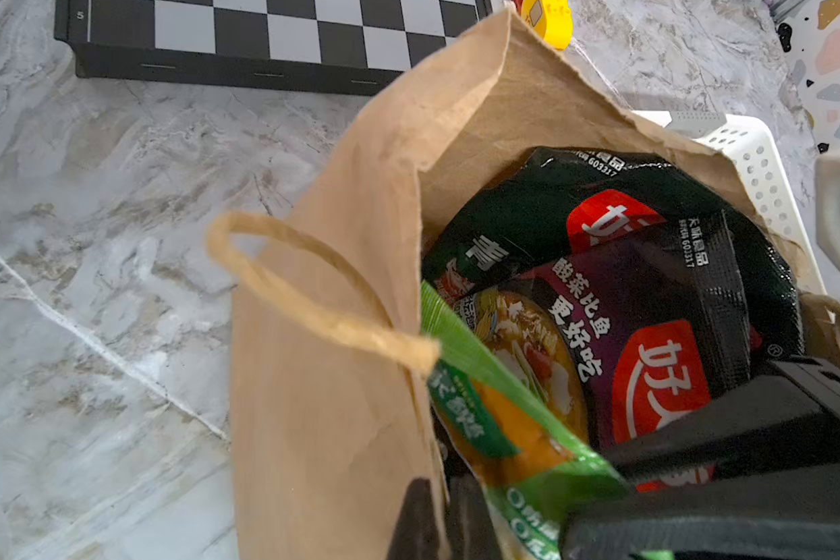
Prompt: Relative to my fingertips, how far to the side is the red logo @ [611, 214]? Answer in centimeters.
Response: 7.4 cm to the right

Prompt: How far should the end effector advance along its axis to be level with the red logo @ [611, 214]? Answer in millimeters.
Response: 128 mm

